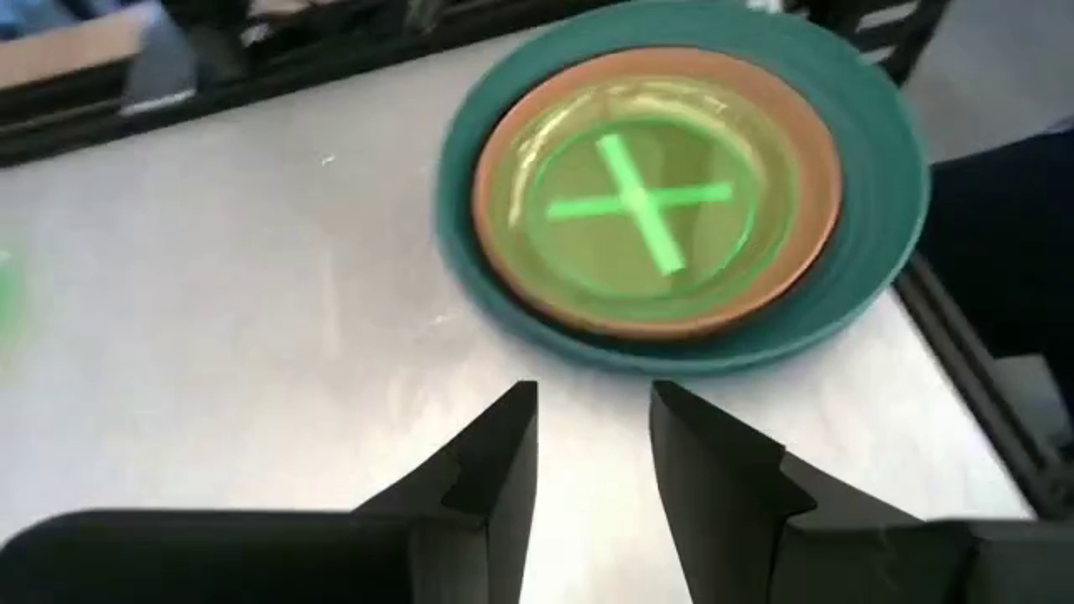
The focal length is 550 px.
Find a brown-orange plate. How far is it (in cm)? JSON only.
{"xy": [804, 135], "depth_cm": 27.7}
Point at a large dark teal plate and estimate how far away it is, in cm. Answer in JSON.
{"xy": [876, 202], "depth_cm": 25.9}
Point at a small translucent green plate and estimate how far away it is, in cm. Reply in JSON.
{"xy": [638, 200], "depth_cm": 28.3}
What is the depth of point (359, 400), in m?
0.288
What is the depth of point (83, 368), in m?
0.318
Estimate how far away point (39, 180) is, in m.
0.398
